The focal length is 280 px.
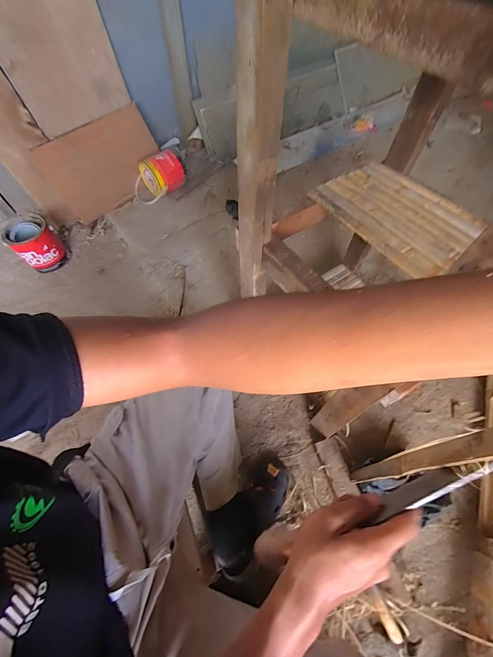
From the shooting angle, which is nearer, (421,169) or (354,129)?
(421,169)

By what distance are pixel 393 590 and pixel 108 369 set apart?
750 millimetres

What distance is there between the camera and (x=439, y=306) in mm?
117

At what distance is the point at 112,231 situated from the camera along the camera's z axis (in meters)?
1.222

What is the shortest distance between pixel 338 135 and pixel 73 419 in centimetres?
175.8

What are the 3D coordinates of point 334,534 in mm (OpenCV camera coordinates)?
(83, 193, 261)

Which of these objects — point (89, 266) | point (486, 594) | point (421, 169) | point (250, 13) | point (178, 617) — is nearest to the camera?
point (250, 13)

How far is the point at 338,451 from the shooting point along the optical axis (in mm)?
713

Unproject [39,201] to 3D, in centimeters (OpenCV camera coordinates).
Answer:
(-88.5, -54.3, 119.2)

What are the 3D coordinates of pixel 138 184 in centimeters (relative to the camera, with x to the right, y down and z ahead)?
(-48.2, -64.4, 124.4)

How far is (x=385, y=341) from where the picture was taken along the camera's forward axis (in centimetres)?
13.2

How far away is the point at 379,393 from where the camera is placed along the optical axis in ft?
1.459

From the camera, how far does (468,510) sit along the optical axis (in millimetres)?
661

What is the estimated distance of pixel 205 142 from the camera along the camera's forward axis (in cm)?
133.3

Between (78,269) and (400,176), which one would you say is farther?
(78,269)

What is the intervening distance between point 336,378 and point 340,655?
0.404 metres

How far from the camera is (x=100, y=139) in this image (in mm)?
1136

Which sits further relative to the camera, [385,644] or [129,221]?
[129,221]

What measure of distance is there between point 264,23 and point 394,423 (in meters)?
0.849

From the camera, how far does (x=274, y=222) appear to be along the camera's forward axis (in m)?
0.587

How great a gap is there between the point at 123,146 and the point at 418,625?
1.733 m

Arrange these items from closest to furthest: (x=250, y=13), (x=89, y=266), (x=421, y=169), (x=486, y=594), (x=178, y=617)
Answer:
(x=250, y=13), (x=178, y=617), (x=486, y=594), (x=89, y=266), (x=421, y=169)

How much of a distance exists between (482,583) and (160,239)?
1.373m
